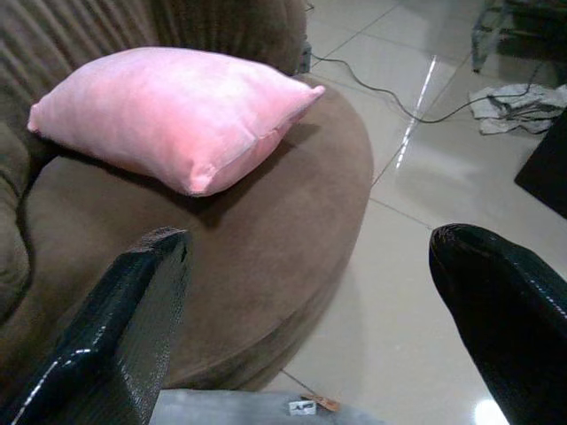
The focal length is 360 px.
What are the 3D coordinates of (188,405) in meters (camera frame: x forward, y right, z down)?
(0.392, -0.101, 0.216)

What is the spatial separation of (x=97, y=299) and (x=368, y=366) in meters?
0.81

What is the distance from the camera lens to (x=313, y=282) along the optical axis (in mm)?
498

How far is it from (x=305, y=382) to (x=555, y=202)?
89.9 centimetres

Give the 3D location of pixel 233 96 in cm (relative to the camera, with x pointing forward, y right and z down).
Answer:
(44.8, -5.9, -13.9)

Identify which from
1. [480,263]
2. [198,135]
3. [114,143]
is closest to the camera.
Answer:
[480,263]

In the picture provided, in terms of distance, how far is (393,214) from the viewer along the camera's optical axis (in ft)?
3.44

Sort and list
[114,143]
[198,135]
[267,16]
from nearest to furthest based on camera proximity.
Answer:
[198,135] < [114,143] < [267,16]

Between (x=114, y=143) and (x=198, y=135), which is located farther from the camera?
(x=114, y=143)

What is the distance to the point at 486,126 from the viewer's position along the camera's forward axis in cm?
134.2

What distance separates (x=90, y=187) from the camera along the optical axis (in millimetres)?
555

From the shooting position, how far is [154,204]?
1.678ft

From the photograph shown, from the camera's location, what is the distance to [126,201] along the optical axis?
522 mm

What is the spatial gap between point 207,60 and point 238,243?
0.847 ft

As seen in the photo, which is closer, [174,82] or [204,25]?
[174,82]

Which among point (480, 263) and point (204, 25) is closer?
point (480, 263)

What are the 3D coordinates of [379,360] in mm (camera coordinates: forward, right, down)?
(780, 214, 332)

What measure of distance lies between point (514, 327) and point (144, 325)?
0.236ft

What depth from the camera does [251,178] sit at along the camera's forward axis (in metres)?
0.54

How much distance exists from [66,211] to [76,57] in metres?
0.28

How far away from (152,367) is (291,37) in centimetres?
79.4

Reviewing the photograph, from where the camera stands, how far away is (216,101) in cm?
43.1

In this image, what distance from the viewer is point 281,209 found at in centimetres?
51.9
